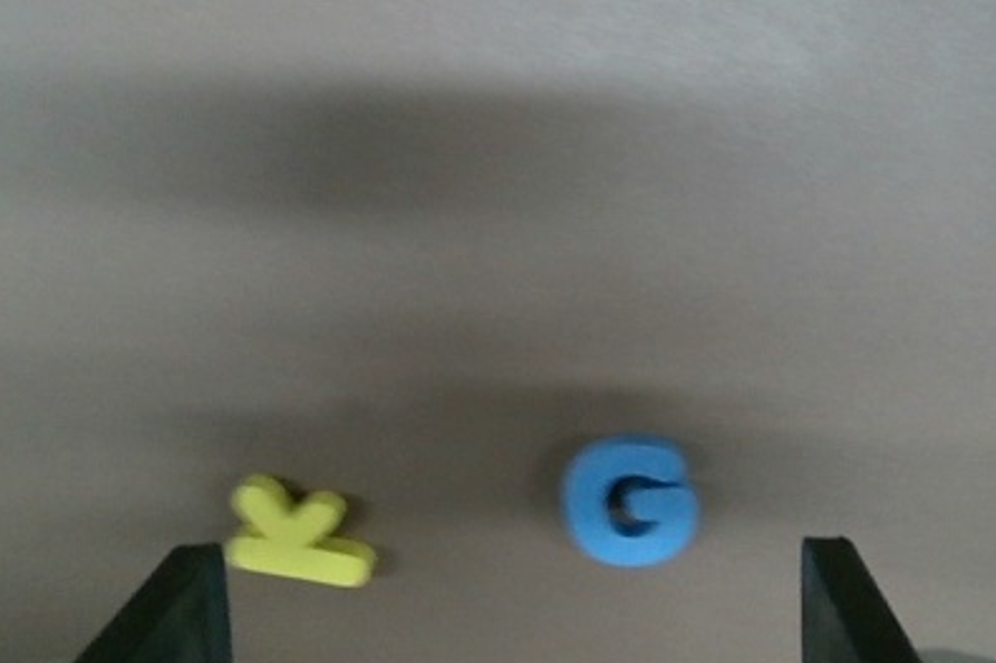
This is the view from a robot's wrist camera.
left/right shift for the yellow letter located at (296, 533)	Left by 59 millimetres
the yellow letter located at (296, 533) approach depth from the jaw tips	73 millimetres
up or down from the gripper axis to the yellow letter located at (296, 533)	Down
